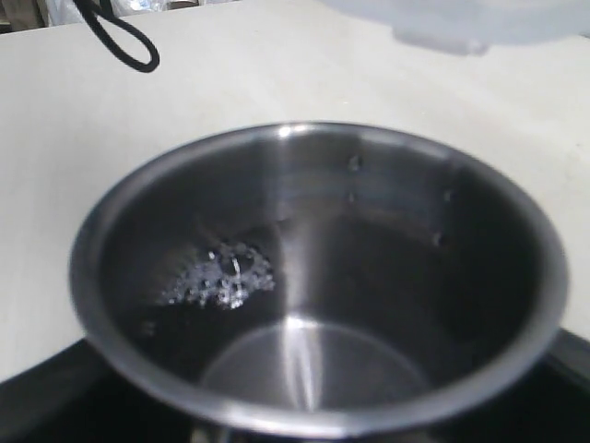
What is the distance between the camera and point column 38, row 286? I need it in centimetres. Just the number.
17.7
What is the distance between the camera and point column 215, row 92? I need it in centimetres. Just the number.
32.2
What is the distance between the camera and point column 397, row 164? I need it in centimetres. Just the number.
10.5
What is the distance between the camera and point column 52, row 191? I need it in centimetres. Just the number.
22.9
What is the distance between the camera and point column 220, row 48? I need it in centimetres. Just the number.
39.9
What is the distance between the camera and point column 465, row 98? I need it in centimetres. Just the number.
29.8
